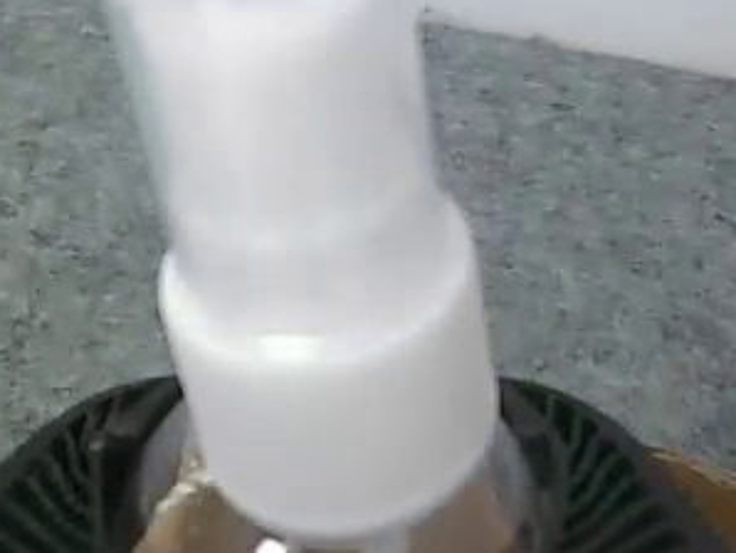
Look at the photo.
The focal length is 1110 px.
camera range to point (127,435) - 0.110 meters
point (549,129) or point (426,420) farther away - Point (549,129)
point (552,522) depth (from camera) - 0.104 meters
point (569,467) range from camera - 0.109 meters
point (255,440) distance from lens - 0.102 meters
